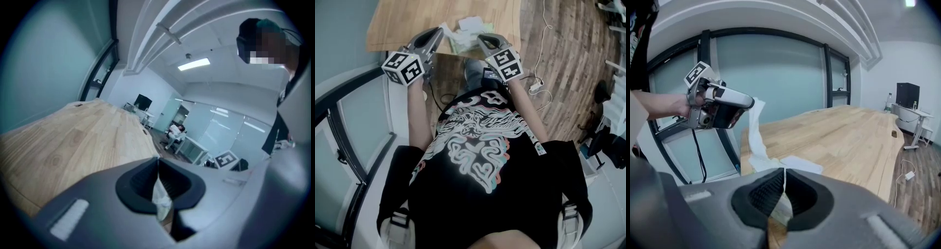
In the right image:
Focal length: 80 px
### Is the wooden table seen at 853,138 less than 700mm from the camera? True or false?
True

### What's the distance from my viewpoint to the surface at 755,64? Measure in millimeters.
About 803mm

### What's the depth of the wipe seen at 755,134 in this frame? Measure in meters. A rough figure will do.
About 0.18m

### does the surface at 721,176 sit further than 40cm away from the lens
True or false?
True

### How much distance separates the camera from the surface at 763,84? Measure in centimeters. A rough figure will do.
About 92cm

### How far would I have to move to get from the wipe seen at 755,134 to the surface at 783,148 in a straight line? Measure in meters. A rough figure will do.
About 0.17m

